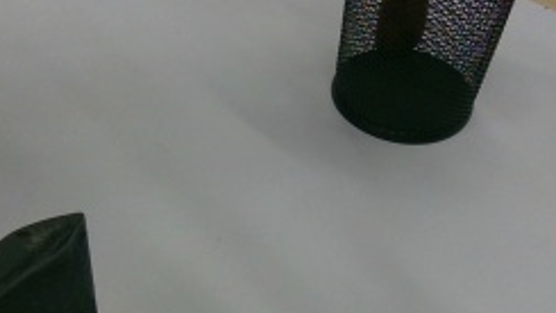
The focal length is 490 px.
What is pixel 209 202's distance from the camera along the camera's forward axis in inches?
9.34

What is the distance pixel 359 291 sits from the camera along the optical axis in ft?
0.673

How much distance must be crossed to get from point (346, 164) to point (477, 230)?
7.2 centimetres

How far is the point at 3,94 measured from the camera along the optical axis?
29.0 centimetres

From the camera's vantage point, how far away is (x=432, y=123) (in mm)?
264

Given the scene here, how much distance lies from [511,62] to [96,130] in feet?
0.858

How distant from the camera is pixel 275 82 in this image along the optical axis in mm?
304

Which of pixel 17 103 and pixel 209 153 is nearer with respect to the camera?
pixel 209 153

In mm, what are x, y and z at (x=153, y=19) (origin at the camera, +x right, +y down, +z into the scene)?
(-86, -94, 349)

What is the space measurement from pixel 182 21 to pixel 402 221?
21.0cm

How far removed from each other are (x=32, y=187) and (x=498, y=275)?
0.222m

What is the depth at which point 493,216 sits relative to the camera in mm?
235

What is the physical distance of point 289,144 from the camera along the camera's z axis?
267mm

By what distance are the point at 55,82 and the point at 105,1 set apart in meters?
0.093

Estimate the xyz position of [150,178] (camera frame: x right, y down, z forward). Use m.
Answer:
(-0.064, 0.011, 0.248)

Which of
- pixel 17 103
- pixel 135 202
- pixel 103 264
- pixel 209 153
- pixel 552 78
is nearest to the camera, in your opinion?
pixel 103 264

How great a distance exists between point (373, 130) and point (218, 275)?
11.8 centimetres

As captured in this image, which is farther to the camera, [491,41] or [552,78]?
[552,78]

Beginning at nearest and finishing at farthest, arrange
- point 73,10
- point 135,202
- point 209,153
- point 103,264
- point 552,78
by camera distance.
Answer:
point 103,264, point 135,202, point 209,153, point 552,78, point 73,10

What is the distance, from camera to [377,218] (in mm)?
233

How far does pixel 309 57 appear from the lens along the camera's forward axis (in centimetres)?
32.2

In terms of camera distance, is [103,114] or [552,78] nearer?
[103,114]

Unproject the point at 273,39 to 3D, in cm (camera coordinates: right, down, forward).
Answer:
(-0.3, -7.7, 33.6)
